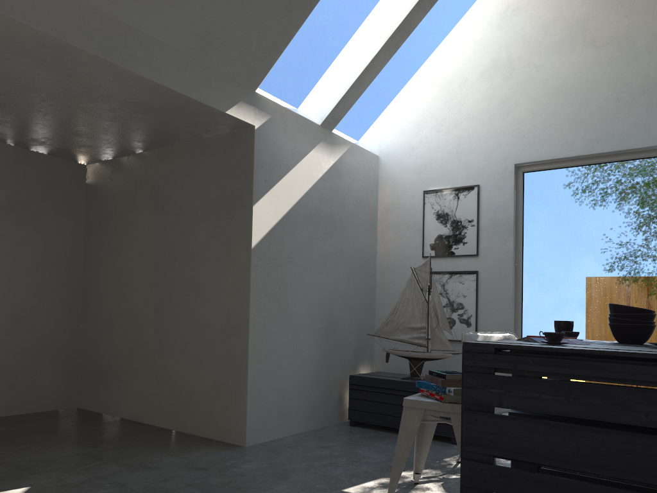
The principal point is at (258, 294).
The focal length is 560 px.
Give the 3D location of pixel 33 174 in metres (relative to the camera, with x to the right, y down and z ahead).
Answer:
(-1.83, -0.97, 4.56)

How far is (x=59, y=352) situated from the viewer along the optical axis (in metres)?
4.74

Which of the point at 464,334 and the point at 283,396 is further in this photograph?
the point at 283,396

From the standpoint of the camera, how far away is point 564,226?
4256 millimetres

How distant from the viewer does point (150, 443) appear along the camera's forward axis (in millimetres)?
3684

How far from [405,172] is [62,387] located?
11.6 ft

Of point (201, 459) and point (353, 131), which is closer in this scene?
point (201, 459)

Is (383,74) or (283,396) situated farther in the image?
(383,74)

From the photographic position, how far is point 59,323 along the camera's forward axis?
4.75 metres

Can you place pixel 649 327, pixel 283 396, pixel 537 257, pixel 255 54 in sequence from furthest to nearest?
1. pixel 537 257
2. pixel 283 396
3. pixel 255 54
4. pixel 649 327

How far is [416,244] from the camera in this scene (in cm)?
489

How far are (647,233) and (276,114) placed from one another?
2715 mm

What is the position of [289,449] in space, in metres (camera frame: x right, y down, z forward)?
(0.18, 1.01, 3.65)

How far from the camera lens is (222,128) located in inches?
150

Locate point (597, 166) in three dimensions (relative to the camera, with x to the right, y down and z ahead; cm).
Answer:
(250, -94, 414)

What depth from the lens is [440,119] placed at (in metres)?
4.80

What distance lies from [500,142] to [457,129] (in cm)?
38

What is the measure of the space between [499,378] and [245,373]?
184 cm

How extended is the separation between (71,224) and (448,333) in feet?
10.9

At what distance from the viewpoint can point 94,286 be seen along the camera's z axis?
4.79 metres

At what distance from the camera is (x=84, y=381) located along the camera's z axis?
190 inches

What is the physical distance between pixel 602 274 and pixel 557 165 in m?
0.88

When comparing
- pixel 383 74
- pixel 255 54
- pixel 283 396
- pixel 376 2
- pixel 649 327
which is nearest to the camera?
pixel 649 327
